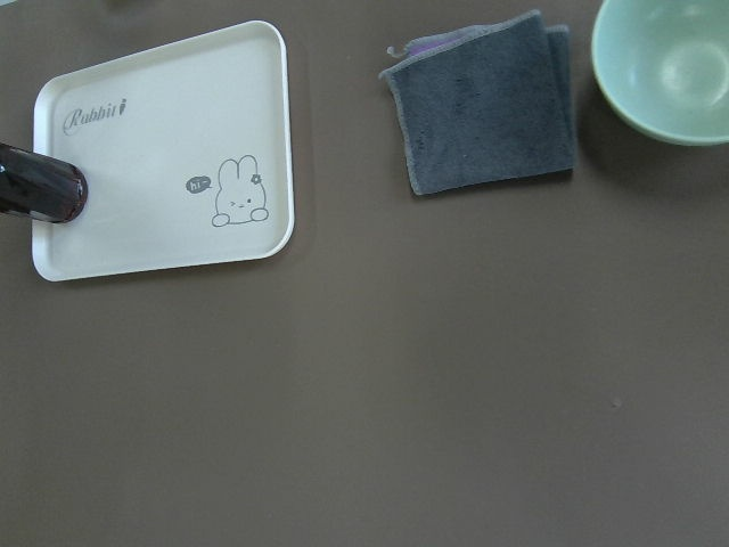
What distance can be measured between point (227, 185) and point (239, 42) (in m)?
0.137

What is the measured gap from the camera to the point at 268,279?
47.0 cm

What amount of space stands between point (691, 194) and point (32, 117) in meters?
0.653

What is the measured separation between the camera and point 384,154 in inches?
17.41

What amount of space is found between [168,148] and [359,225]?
0.721ft

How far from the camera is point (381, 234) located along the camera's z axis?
1.435ft

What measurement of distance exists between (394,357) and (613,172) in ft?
0.703

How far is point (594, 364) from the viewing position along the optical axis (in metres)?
0.374

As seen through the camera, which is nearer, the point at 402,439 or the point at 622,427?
the point at 622,427

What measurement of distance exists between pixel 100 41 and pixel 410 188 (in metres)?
0.391

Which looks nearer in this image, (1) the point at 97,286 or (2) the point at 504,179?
(2) the point at 504,179

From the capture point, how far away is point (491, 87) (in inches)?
16.10

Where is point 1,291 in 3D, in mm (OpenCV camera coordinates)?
(-405, 21, 584)

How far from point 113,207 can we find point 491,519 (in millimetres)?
454

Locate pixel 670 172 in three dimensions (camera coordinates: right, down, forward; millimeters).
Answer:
(213, -69, 368)

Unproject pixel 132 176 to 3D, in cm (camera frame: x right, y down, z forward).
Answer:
(-23.6, -9.7, 53.2)

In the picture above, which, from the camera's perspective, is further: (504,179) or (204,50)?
(204,50)

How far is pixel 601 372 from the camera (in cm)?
37.2

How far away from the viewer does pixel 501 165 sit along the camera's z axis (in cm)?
39.9

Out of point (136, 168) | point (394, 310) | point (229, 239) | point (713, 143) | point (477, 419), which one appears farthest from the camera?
point (136, 168)

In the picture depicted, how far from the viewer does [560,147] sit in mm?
387

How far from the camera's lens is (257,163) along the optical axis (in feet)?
1.582

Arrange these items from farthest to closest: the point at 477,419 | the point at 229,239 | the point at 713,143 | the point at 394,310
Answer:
1. the point at 229,239
2. the point at 394,310
3. the point at 477,419
4. the point at 713,143
